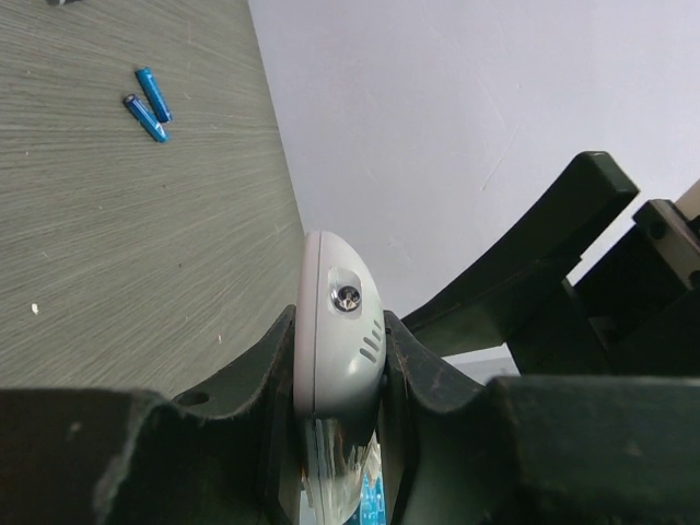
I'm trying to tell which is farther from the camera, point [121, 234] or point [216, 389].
point [121, 234]
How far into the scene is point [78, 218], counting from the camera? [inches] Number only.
10.0
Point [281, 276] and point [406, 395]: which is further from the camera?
point [281, 276]
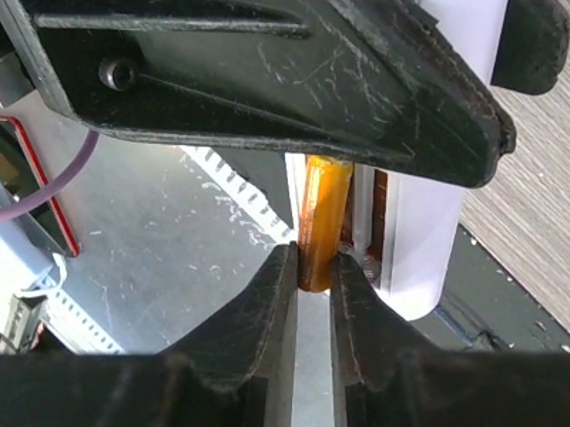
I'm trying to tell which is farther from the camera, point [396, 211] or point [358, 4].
point [396, 211]
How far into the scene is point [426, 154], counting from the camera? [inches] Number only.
3.5
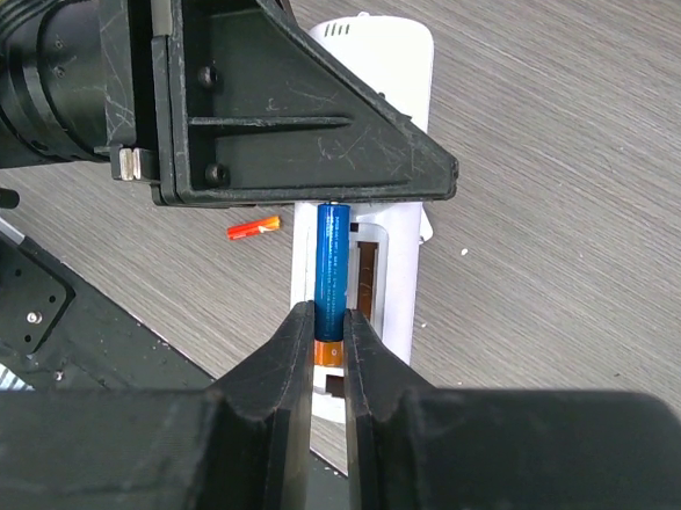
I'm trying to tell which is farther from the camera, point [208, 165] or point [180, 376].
point [180, 376]
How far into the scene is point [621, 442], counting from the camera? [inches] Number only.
1.3
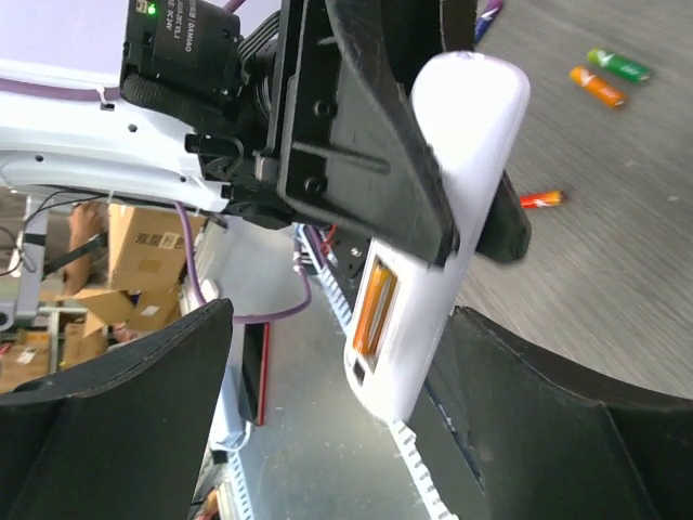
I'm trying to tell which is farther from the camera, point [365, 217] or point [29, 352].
point [29, 352]
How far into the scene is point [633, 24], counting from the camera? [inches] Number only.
10.7
